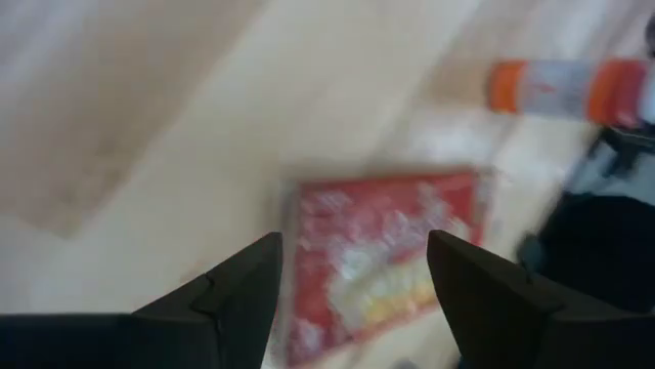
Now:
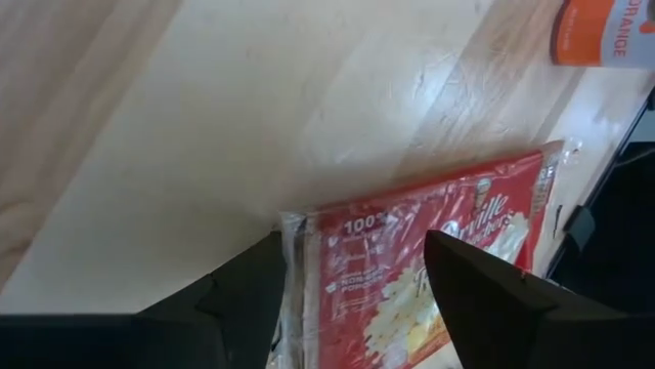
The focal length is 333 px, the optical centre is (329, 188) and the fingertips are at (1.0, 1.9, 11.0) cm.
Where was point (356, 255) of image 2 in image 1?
[325, 223]
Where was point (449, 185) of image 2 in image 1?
[401, 185]
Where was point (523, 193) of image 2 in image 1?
[463, 204]
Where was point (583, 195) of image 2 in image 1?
[530, 222]
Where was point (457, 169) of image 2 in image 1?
[408, 175]
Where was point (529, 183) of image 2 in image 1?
[468, 198]
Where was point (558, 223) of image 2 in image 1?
[501, 239]
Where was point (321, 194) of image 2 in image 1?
[304, 173]
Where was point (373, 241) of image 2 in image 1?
[339, 214]
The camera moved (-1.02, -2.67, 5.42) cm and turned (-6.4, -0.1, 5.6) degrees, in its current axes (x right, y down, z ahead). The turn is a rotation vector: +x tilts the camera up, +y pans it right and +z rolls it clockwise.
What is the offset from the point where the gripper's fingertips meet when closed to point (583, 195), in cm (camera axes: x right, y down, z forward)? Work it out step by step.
In image 1: (530, 222)
Lens distortion: small
Corrected for the turn = (530, 222) rotated by (6.4, 0.1, -5.6) degrees = (531, 165)
Parallax in x = 531 - 583 = -52 px
Pixels from centre = 531 - 329 = 202 px
Depth = (focal length · move right - pixels from centre · move ahead) / parallax = (333 · (-1.02) - 202 · 5.42) / (-52) = (-339.66 - 1094.84) / (-52) = -1434.5 / (-52) = 27.6 cm
Right of the camera ≈ 21.4 cm
Down from the camera ≈ 0.6 cm
From the fingertips = (right, down, depth) - fingertips = (21.4, 0.6, 27.6) - (1.0, 1.9, 11.0) = (20.4, -1.3, 16.6) cm
Between the fingers? no
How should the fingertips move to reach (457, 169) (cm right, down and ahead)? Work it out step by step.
In image 1: (408, 175)
Lens distortion: small
Corrected for the turn = (408, 175) rotated by (6.4, 0.1, -5.6) degrees = (406, 130)
Parallax in x = 406 - 457 = -51 px
Pixels from centre = 406 - 329 = 77 px
Depth = (focal length · move right - pixels from centre · move ahead) / parallax = (333 · (-1.02) - 77 · 5.42) / (-51) = (-339.66 - 417.34) / (-51) = -757 / (-51) = 14.8 cm
Right of the camera = (x - centre x) · depth / focal length = (457 - 329) · 14.8 / 333 = 5.7 cm
Down from the camera = (y - centre y) · depth / focal length = (169 - 188) · 14.8 / 333 = -0.8 cm
From the fingertips = (right, down, depth) - fingertips = (5.7, -0.8, 14.8) - (1.0, 1.9, 11.0) = (4.7, -2.7, 3.8) cm
Between the fingers? no
